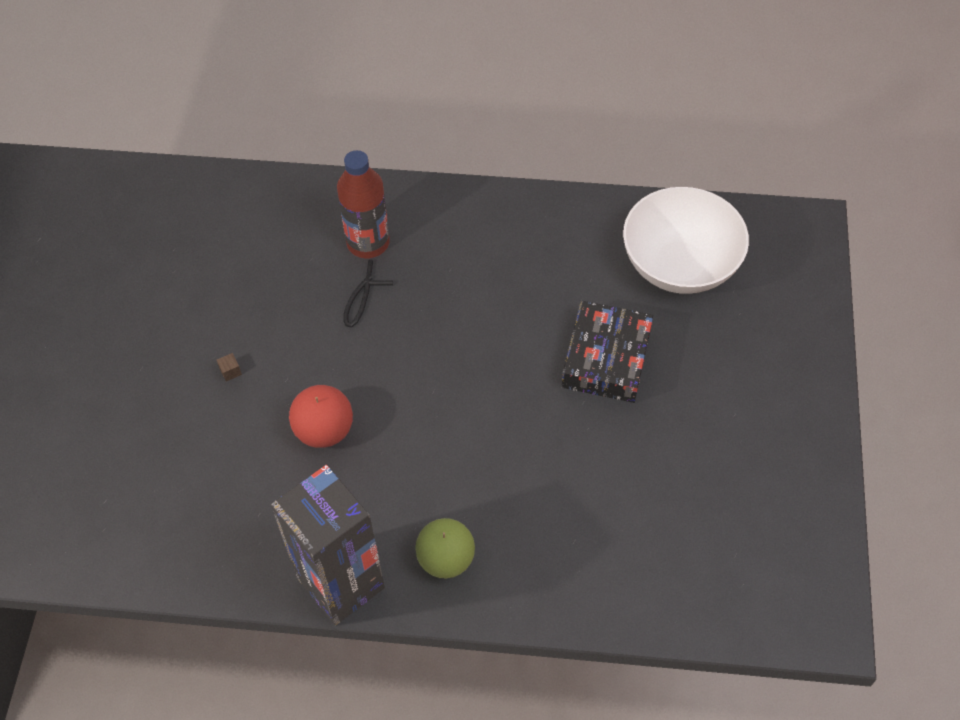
Give me the depth of the spot at pixel (152, 430).
1.58 meters, roughly.

I'm trying to figure out if the spot at pixel (347, 591) or the bottle near (363, 207) is closer to the camera. Which?
Going with the spot at pixel (347, 591).

Where along the depth axis is the cube near (229, 367), counting from the camera?
The camera is 1.60 meters from the cube near (229, 367).

The bowl near (685, 239) is how far from the camera?
Roughly 1.72 meters.

